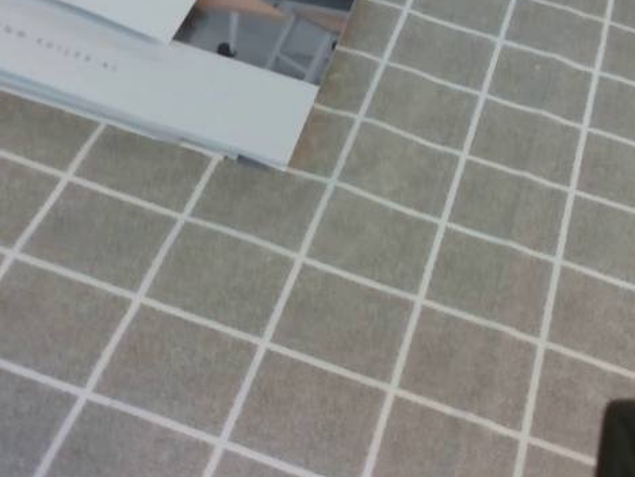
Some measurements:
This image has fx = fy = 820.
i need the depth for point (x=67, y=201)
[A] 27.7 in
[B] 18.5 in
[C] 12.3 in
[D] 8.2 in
C
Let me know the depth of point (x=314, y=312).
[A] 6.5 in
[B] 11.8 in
B
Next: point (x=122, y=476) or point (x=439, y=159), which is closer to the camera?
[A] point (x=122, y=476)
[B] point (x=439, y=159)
A
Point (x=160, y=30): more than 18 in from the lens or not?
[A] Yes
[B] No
B
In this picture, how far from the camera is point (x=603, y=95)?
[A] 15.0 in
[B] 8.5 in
A
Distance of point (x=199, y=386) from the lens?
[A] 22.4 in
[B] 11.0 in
B
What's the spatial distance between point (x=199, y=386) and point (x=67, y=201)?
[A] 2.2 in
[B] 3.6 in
B
